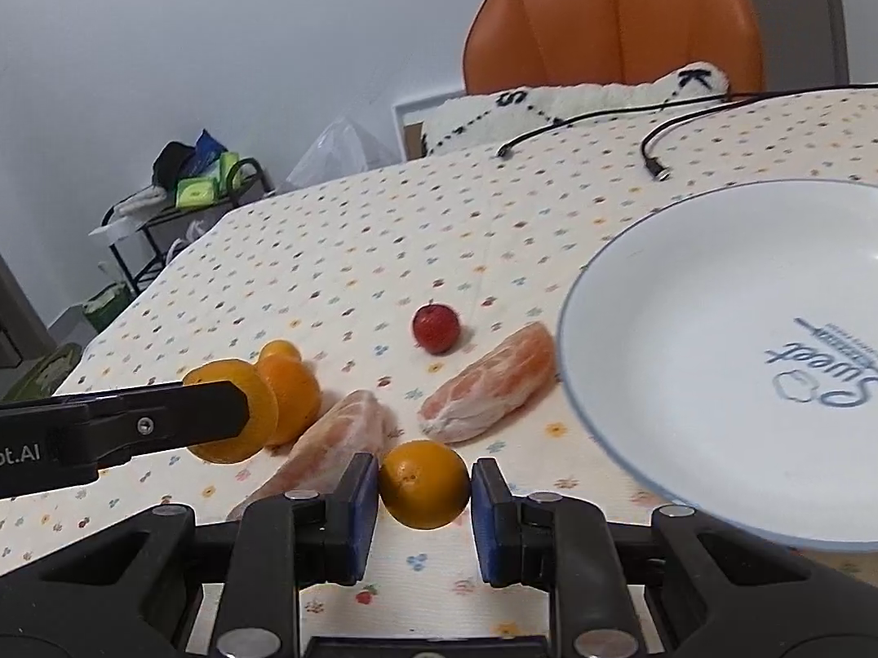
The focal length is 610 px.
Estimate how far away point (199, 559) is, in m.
0.085
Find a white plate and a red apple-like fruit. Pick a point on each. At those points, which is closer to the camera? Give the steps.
White plate: at (817, 364), depth ≈ 21.0 cm
Red apple-like fruit: at (436, 327), depth ≈ 30.1 cm
Comparison: 21.0 < 30.1
Closer: white plate
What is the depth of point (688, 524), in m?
0.085
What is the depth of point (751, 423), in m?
0.201
